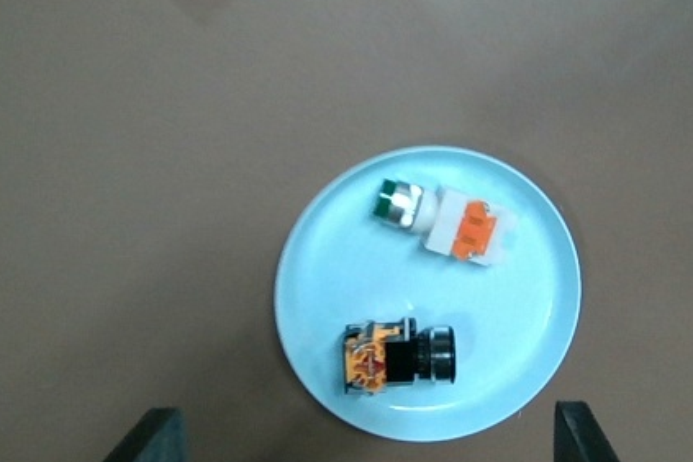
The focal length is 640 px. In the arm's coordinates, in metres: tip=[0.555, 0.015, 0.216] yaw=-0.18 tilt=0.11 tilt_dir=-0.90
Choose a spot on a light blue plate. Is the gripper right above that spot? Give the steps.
Light blue plate: at (351, 269)
Going straight down, the gripper lands at: (367, 224)
Error right in the picture ≈ -0.010 m
Error up in the picture ≈ -0.027 m
Picture right, in the arm's axes = (cos(yaw), sin(yaw)) = (cos(-0.18), sin(-0.18)) = (0.984, -0.179)
Picture up, in the arm's axes = (-sin(yaw), cos(yaw)) = (0.179, 0.984)
Move = error right * picture right + error up * picture up = -0.010 * (0.984, -0.179) + (-0.027) * (0.179, 0.984) = (-0.015, -0.025) m
Target = tip + move = (0.555, 0.015) + (-0.015, -0.025) = (0.540, -0.010) m
Distance to move = sqrt((-0.015)^2 + (-0.025)^2) = 0.029 m
Lined up (within 0.02 m)? 0.029 >= 0.02, so no
